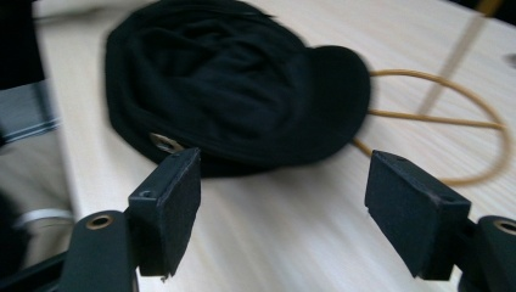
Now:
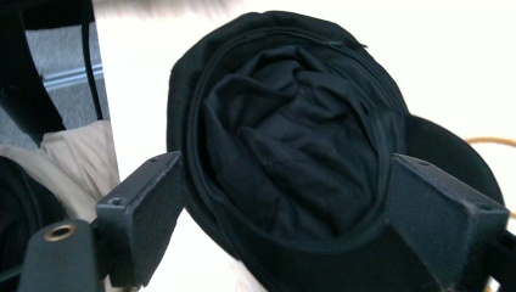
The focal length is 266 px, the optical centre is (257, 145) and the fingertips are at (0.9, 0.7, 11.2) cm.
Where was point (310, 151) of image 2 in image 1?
[234, 87]
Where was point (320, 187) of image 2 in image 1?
[244, 109]
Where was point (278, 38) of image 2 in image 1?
[196, 15]
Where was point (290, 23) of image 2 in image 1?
[205, 3]
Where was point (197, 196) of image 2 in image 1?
[130, 120]
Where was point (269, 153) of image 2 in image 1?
[196, 91]
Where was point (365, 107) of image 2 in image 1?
[278, 57]
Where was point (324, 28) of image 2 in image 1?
[236, 5]
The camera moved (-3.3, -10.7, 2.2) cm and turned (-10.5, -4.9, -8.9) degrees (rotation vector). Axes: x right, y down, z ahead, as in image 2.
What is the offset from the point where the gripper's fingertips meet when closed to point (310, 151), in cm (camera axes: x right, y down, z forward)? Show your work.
In image 1: (234, 87)
Lens distortion: small
Without the rotation = (234, 87) rotated by (10.5, 4.9, 8.9) degrees = (270, 32)
Parallax in y = 32 - 151 = -119 px
Pixels from centre = 32 - 145 = -113 px
Depth = (focal length * move down - pixels from centre * move ahead) / parallax = (266 * (-10.7) - (-113) * 2.2) / (-119) = (-2846.2 - (-248.6)) / (-119) = -2597.6 / (-119) = 21.8 cm
Right of the camera = (x - centre x) * depth / focal length = (310 - 257) * 21.8 / 266 = 4.3 cm
Down from the camera = (y - centre y) * depth / focal length = (151 - 145) * 21.8 / 266 = 0.5 cm
From the fingertips = (right, down, depth) - fingertips = (4.3, 0.5, 21.8) - (0.9, 0.7, 11.2) = (3.4, -0.2, 10.6) cm
Between the fingers? no
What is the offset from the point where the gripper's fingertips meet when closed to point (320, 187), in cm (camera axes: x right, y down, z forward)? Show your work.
In image 1: (244, 109)
Lens distortion: small
Without the rotation = (244, 109) rotated by (10.5, 4.9, 8.9) degrees = (277, 58)
Parallax in y = 58 - 187 = -129 px
Pixels from centre = 58 - 145 = -87 px
Depth = (focal length * move down - pixels from centre * move ahead) / parallax = (266 * (-10.7) - (-87) * 2.2) / (-129) = (-2846.2 - (-191.4)) / (-129) = -2654.8 / (-129) = 20.6 cm
Right of the camera = (x - centre x) * depth / focal length = (320 - 257) * 20.6 / 266 = 4.9 cm
Down from the camera = (y - centre y) * depth / focal length = (187 - 145) * 20.6 / 266 = 3.3 cm
From the fingertips = (right, down, depth) - fingertips = (4.9, 3.3, 20.6) - (0.9, 0.7, 11.2) = (4.0, 2.6, 9.4) cm
Between the fingers? no
